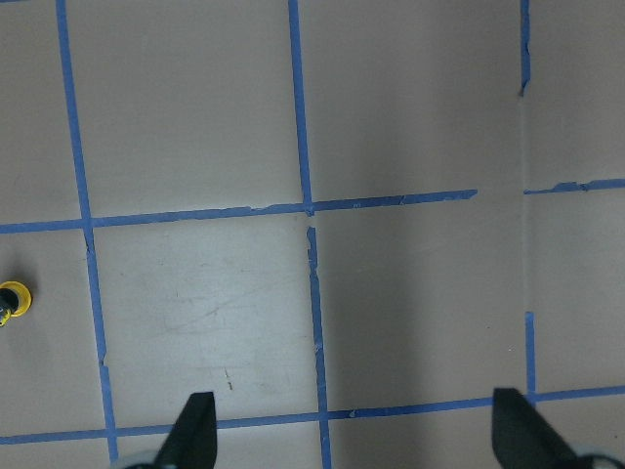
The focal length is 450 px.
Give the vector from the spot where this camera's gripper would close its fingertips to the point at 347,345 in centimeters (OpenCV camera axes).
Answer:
(2.4, 6.5, 35.1)

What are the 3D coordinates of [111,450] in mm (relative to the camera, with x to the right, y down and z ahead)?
(-232, 244, 515)

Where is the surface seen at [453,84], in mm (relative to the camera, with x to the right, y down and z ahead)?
(149, -163, 487)

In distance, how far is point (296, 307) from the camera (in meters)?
0.505

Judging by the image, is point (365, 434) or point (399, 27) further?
point (365, 434)

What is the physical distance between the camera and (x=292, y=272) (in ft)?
1.645

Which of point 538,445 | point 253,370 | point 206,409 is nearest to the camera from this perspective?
point 538,445

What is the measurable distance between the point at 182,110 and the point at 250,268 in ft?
0.602

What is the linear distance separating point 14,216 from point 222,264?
0.229 m

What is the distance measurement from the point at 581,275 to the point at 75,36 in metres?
0.607

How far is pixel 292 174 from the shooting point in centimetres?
49.1

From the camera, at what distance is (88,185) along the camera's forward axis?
48.7 cm

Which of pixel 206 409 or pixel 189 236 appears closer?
pixel 206 409

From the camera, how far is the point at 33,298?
19.55 inches

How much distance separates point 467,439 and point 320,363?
0.194 m

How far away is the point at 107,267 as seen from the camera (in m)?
0.496

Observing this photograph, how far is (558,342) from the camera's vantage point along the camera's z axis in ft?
1.698

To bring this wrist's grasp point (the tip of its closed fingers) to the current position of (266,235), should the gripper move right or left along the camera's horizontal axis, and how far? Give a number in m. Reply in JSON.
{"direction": "left", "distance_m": 0.066}

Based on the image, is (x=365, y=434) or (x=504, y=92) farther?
(x=365, y=434)

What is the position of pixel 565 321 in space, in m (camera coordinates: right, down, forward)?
(0.285, 0.097, 0.515)

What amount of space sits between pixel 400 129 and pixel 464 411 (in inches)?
12.97

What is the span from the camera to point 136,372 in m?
0.507

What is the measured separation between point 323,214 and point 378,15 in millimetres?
218

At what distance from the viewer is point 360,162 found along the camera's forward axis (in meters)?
0.492

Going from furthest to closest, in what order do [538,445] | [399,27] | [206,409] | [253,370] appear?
[253,370]
[399,27]
[206,409]
[538,445]

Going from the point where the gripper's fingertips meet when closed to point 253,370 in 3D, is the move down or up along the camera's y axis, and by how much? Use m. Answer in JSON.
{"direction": "down", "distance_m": 0.094}

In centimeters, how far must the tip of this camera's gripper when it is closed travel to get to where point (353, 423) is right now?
39.3
